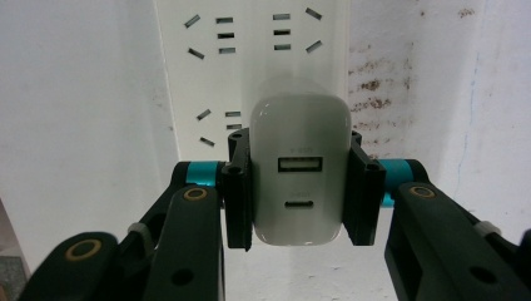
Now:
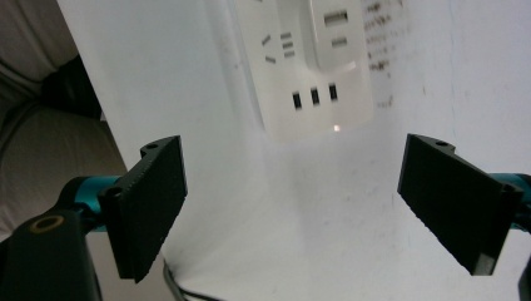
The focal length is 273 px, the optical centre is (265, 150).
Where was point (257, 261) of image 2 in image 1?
out of view
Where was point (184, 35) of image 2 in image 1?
[103, 77]
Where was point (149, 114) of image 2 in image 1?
[48, 169]
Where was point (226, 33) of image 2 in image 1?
[161, 83]
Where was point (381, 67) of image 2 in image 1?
hidden
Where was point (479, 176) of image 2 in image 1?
on the gripper
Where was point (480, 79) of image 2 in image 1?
[491, 196]
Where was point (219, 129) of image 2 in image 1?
[142, 202]
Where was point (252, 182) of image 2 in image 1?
hidden
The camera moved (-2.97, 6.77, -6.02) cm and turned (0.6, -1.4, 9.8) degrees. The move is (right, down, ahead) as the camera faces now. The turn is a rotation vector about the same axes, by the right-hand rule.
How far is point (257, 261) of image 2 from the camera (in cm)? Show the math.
In image 1: out of view, so can't triangulate
Depth ≈ 28.3 cm
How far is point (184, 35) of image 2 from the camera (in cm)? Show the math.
In image 1: (103, 77)
Lens distortion: small
With the camera's turn undone = (103, 77) rotated by (-0.6, 1.4, -9.8) degrees = (103, 109)
Shift in x = 103 - 184 = -81 px
Pixels from centre = 103 - 265 = -162 px
Depth = (focal length · move right - pixels from centre · move ahead) / shift = (273 · (-2.97) - (-162) · (-6.02)) / (-81) = (-810.81 - 975.24) / (-81) = -1786.05 / (-81) = 22.1 cm
